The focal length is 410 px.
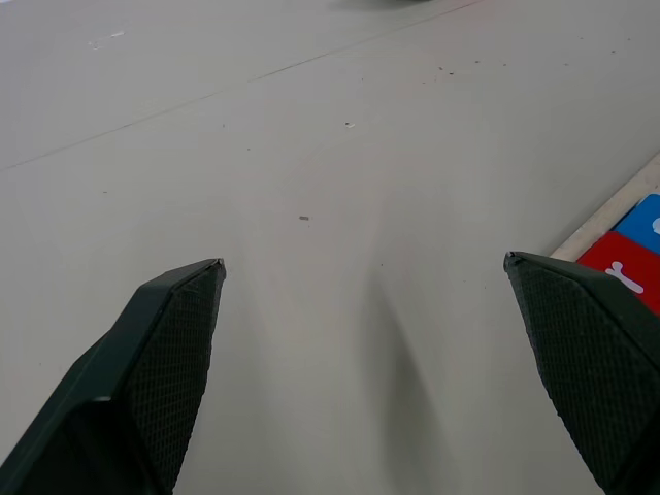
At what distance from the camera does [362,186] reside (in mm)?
197

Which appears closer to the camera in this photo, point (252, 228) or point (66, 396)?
point (66, 396)

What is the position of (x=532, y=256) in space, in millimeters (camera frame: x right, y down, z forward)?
(49, 1, 96)

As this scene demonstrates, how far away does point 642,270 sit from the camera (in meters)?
0.153

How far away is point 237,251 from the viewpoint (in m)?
0.179

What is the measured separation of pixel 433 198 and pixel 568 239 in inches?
2.29

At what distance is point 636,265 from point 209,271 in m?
0.159

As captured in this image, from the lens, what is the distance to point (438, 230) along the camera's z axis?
0.571 ft

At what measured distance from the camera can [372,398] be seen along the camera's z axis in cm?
13.3

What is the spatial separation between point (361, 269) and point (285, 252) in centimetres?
3.4

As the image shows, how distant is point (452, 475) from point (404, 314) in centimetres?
5.5

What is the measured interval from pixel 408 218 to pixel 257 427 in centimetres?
10.6

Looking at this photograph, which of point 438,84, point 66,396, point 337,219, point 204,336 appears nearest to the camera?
point 66,396

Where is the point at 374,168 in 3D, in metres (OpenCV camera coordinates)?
(0.023, -0.041, 0.204)

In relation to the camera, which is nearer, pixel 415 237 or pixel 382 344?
pixel 382 344

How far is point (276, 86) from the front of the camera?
26.9 centimetres

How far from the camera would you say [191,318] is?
0.078 m

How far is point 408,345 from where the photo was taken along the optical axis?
14.3cm

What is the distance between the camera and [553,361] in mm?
80

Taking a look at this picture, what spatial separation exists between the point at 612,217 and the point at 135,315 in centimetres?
18.7

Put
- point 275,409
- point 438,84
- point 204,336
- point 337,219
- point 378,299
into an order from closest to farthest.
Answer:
point 204,336, point 275,409, point 378,299, point 337,219, point 438,84

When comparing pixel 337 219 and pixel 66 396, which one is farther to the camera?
pixel 337 219

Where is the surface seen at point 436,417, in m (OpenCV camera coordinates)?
(0.034, 0.053, 0.127)
